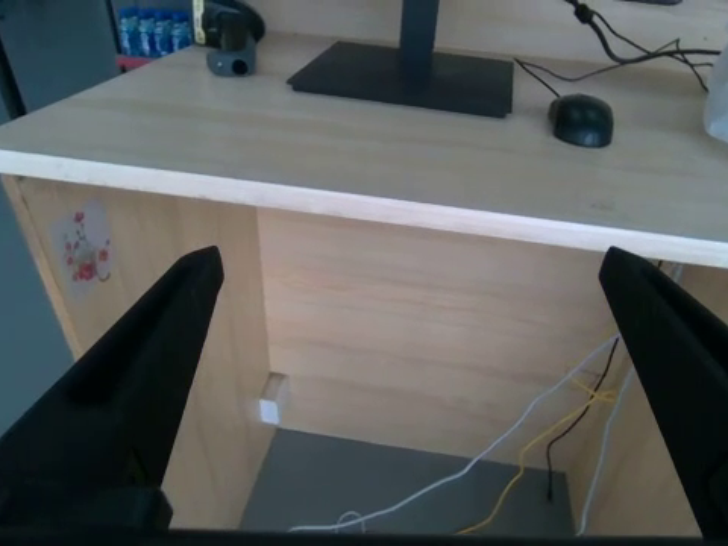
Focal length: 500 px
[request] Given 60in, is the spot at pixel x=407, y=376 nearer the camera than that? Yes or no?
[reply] yes
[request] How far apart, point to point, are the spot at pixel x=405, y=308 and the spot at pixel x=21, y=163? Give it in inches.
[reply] 26.4in
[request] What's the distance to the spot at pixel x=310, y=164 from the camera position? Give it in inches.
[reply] 14.4in
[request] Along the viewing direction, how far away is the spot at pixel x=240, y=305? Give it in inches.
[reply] 33.9in
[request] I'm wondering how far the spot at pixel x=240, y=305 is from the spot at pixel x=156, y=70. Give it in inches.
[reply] 17.0in
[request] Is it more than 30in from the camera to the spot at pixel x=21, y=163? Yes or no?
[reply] no
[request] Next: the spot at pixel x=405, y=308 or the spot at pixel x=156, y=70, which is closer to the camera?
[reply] the spot at pixel x=156, y=70
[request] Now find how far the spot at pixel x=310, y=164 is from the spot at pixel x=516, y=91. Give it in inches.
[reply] 11.1in
